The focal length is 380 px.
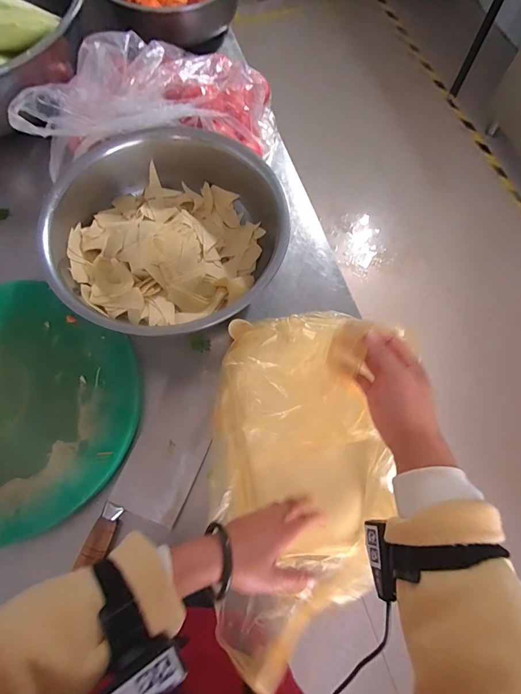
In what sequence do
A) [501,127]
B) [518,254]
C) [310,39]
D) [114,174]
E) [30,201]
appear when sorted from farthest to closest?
[310,39]
[501,127]
[518,254]
[30,201]
[114,174]

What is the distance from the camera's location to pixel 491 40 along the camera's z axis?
1735 mm

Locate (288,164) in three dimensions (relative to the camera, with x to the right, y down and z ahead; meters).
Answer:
(0.059, -0.385, 0.801)

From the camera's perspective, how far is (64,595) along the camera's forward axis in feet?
0.999

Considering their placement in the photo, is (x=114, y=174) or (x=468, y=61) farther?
(x=468, y=61)

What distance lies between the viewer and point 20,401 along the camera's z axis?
1.967 feet

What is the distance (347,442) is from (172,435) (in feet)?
0.899

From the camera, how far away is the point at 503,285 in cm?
166.7

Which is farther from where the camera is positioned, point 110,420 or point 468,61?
point 468,61

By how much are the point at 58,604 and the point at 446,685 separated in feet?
0.968

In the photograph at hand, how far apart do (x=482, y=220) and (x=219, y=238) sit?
5.051 feet

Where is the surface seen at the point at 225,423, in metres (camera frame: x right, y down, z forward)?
(-0.054, 0.120, 0.595)

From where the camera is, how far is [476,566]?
0.986ft

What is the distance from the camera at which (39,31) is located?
0.670 m

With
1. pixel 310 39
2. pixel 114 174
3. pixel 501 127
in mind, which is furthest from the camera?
pixel 310 39

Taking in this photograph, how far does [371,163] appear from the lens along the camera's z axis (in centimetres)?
186.3

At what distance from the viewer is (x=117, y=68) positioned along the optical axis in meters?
0.684

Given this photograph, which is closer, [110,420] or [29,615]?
[29,615]

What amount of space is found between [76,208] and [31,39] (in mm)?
319

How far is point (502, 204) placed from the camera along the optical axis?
5.737 feet

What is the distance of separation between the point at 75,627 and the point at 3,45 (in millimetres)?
861

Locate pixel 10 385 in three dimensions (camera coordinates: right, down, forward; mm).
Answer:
(-402, 62, 612)

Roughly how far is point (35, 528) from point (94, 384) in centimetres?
21.6
